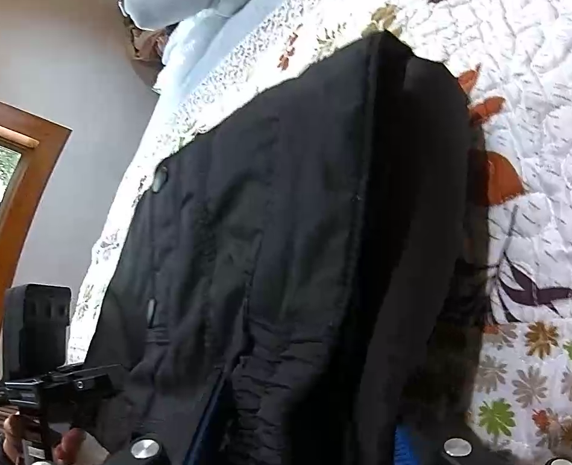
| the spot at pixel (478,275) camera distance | 13 centimetres |
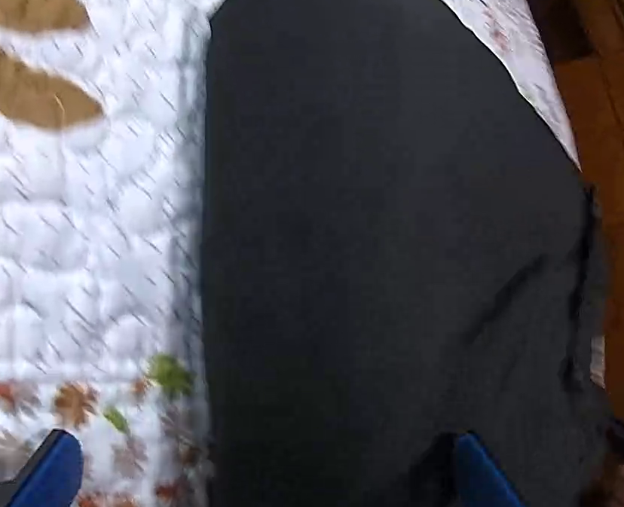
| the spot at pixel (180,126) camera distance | 14 centimetres |
